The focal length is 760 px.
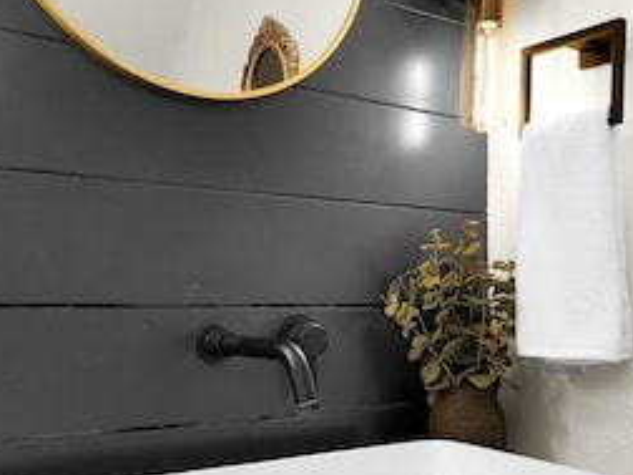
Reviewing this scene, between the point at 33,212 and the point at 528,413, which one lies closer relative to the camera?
the point at 33,212

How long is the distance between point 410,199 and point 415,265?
0.11 metres

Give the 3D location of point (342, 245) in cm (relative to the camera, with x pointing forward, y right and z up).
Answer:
(123, 4, -2)

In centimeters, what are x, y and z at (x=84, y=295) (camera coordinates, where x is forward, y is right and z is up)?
(100, -30, -8)

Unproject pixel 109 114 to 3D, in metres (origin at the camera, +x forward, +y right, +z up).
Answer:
(1.05, -0.27, 0.16)

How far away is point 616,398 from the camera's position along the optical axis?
44.5 inches

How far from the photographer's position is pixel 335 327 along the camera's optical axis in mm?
1205

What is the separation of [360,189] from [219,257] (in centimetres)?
28

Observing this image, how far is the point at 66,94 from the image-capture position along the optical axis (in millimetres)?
1022

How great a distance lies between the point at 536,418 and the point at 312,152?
58cm

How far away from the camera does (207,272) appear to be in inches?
42.9

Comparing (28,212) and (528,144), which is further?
(528,144)

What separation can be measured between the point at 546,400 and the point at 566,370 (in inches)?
2.8

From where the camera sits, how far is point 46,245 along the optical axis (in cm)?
99

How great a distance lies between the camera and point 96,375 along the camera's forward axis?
3.27ft

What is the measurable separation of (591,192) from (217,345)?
583 millimetres

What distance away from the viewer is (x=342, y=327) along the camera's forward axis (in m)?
1.21

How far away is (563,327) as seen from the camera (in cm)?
111

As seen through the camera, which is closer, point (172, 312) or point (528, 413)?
point (172, 312)

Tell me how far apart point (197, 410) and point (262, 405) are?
10 centimetres

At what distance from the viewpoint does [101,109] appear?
104 cm
